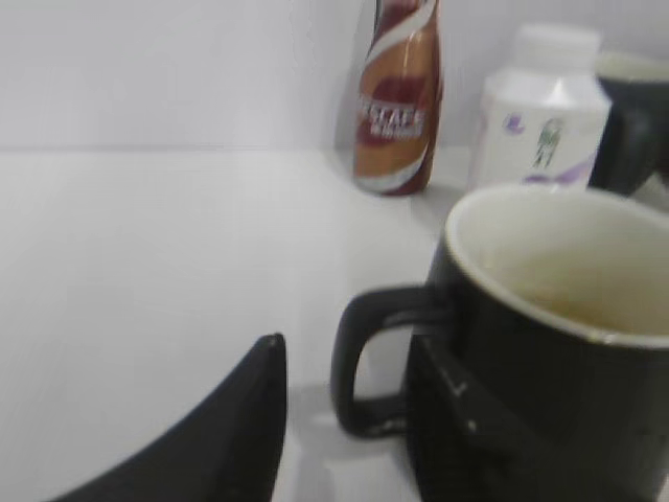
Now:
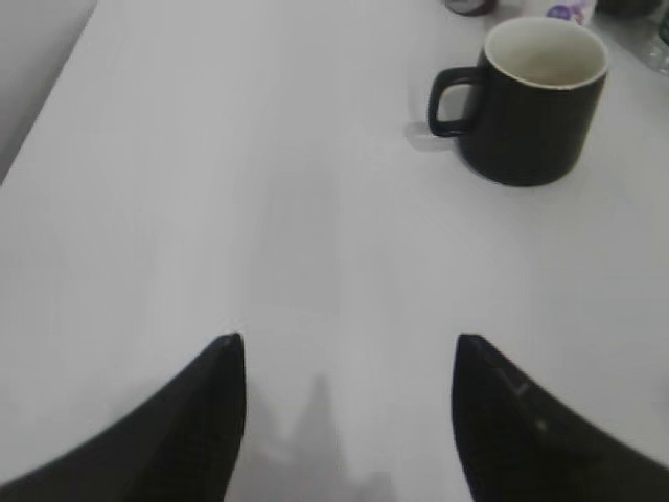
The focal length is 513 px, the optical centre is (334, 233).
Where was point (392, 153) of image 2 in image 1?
hidden
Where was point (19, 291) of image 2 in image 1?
out of view
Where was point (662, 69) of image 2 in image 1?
out of view
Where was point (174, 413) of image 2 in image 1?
on the gripper
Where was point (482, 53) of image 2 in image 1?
[442, 254]
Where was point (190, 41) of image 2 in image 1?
out of view
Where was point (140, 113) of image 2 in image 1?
out of view
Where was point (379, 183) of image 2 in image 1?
out of view
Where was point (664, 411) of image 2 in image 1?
out of view
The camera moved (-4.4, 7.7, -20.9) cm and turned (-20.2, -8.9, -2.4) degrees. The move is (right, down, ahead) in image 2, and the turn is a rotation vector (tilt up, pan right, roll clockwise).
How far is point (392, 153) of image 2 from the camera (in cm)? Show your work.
Match in image 1: hidden, so can't triangulate
Depth by eye ≈ 40.3 cm
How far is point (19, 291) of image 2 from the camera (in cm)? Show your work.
Match in image 1: out of view, so can't triangulate
Depth by eye ≈ 33.0 cm
